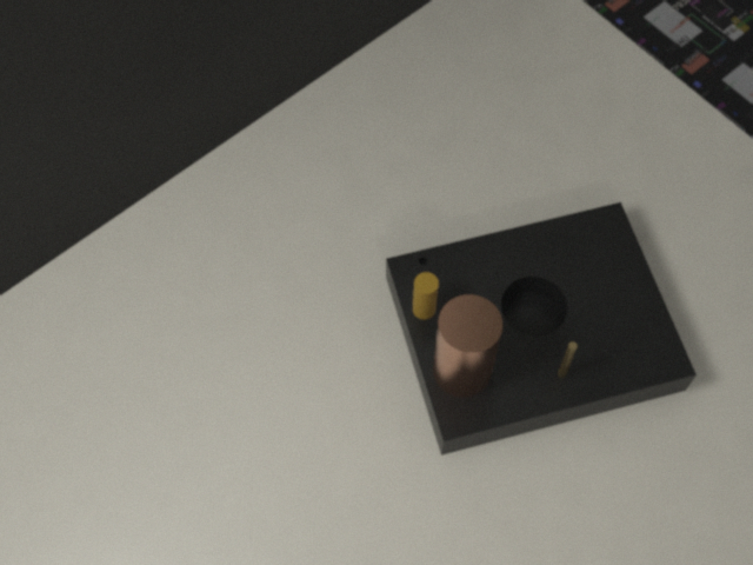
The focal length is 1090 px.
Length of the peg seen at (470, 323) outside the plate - 7 centimetres
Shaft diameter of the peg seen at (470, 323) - 4 centimetres
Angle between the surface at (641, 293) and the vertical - 90°
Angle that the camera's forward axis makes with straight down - 27°
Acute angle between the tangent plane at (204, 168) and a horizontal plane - 0°
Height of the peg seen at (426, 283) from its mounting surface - 4 centimetres
